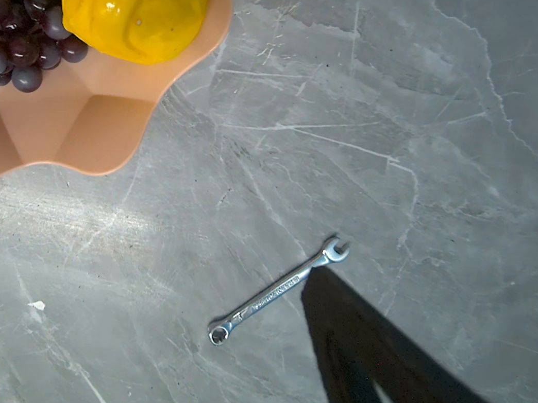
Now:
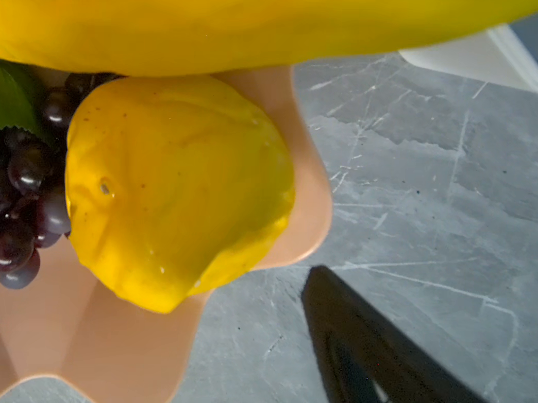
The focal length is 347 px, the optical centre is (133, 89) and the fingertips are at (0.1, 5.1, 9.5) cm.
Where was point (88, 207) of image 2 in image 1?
out of view
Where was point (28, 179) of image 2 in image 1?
[37, 6]
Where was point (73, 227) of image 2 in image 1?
out of view
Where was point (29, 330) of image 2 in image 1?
[31, 130]
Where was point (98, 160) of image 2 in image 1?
out of view
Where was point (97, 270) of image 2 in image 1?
[76, 18]
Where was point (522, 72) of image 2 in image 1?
out of view
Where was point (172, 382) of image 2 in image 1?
[132, 146]
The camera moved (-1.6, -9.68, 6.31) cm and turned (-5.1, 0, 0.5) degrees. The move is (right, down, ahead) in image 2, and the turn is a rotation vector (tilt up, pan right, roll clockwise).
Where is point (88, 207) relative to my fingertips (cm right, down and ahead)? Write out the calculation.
Match in image 1: out of view, so can't triangulate
Depth ≈ 10.4 cm
Right of the camera ≈ -1.4 cm
Down from the camera ≈ 3.3 cm
Offset = (right, down, depth) - fingertips = (-1.4, 3.3, 10.4) - (0.1, 5.1, 9.5) = (-1.5, -1.8, 0.9) cm
Between the fingers? no
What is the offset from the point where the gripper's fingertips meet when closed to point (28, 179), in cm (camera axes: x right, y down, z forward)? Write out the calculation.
Match in image 1: (37, 6)
Lens distortion: small
Without the rotation = (37, 6) rotated by (5.1, 0, -0.5) degrees = (34, -27)
Parallax in y = -27 - 179 = -206 px
Pixels from centre = -27 - 89 = -116 px
Depth = (focal length · move down - pixels from centre · move ahead) / parallax = (347 · (-9.68) - (-116) · 6.31) / (-206) = (-3358.96 - (-731.96)) / (-206) = -2627 / (-206) = 12.8 cm
Right of the camera ≈ -3.9 cm
Down from the camera ≈ 3.1 cm
Offset = (right, down, depth) - fingertips = (-3.9, 3.1, 12.8) - (0.1, 5.1, 9.5) = (-4.0, -2.0, 3.3) cm
Between the fingers? no
